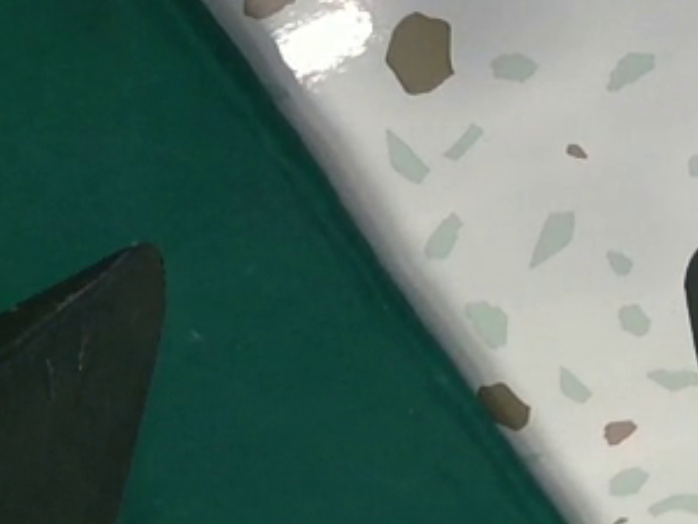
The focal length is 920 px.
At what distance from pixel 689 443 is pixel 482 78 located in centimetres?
13.4

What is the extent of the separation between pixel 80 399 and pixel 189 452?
6.45 inches

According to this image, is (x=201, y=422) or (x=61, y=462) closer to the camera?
(x=61, y=462)

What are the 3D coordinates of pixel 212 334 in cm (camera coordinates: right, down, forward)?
(-3.5, 1.8, 24.7)

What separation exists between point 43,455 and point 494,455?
178mm

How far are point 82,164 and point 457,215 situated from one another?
0.087m

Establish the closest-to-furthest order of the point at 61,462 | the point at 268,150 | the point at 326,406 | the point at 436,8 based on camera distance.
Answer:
the point at 61,462, the point at 436,8, the point at 268,150, the point at 326,406

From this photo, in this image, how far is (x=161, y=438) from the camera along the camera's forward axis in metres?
0.277

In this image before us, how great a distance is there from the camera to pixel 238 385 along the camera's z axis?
259 mm

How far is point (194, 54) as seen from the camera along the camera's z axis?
0.194 metres

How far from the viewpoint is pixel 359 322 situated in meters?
0.240

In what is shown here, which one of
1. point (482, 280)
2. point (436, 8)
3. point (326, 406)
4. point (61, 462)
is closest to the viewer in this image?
point (61, 462)

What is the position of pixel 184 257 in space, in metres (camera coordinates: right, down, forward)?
(-0.040, -0.002, 0.231)

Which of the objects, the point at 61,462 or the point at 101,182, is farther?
the point at 101,182

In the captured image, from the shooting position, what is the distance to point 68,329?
0.117m

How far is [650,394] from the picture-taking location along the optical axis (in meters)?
0.250

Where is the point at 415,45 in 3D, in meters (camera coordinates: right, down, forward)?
(0.014, -0.045, 0.188)

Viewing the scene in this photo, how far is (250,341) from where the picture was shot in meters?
0.248

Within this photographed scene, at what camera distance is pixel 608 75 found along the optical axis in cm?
18.7

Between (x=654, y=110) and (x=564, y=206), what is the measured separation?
32 millimetres

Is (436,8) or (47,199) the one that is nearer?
(436,8)

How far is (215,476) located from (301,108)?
13.3 centimetres

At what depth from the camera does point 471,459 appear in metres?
0.270
